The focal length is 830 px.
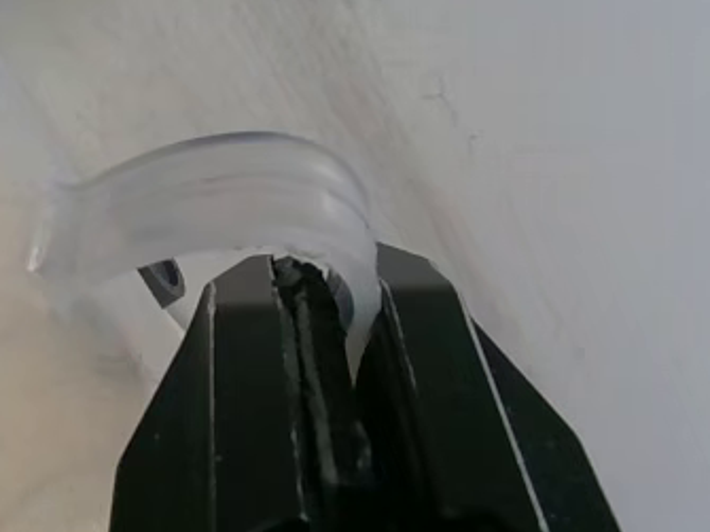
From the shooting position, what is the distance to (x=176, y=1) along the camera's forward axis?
1.932 feet

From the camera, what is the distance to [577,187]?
66.0 cm

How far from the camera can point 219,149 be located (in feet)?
0.28

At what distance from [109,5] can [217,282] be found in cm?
56.2

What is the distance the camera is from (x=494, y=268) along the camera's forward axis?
0.69 meters

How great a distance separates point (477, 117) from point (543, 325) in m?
0.18

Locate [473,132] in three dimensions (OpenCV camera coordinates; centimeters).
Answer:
(8.6, -9.9, 64.1)

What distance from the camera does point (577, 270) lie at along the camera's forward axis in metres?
0.69

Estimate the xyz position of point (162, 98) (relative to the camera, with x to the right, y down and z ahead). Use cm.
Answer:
(-14.5, -12.6, 61.8)

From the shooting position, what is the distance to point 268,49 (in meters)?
0.61

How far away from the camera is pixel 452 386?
0.219 ft

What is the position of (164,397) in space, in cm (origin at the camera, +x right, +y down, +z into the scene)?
(-1.5, 1.1, 6.5)

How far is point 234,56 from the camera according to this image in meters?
0.61

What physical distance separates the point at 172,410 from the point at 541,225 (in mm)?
630

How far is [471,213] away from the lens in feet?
2.19

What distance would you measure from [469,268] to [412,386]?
62.7cm

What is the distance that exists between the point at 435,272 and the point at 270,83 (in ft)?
1.85

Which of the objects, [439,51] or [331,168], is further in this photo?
[439,51]
